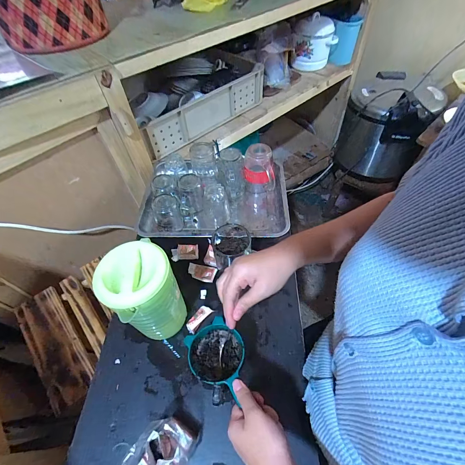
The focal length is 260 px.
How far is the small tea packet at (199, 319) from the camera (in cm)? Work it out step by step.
Endpoints: (208, 307), (188, 330)
Actual size ≈ 6.3 cm
Size in pixels = sqrt((208 - 188)^2 + (330 - 307)^2) = 30 px
Depth = focal length * actual size / size in pixels = 260 * 6.3 / 30 = 54.6 cm
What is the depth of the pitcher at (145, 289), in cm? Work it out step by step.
Endpoints: (123, 243), (159, 340)
Actual size ≈ 18.6 cm
Size in pixels = sqrt((159 - 123)^2 + (340 - 243)^2) = 103 px
Depth = focal length * actual size / size in pixels = 260 * 18.6 / 103 = 47.0 cm
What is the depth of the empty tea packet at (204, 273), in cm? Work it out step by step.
Endpoints: (188, 269), (215, 275)
Actual size ≈ 6.3 cm
Size in pixels = sqrt((215 - 188)^2 + (275 - 269)^2) = 28 px
Depth = focal length * actual size / size in pixels = 260 * 6.3 / 28 = 58.5 cm
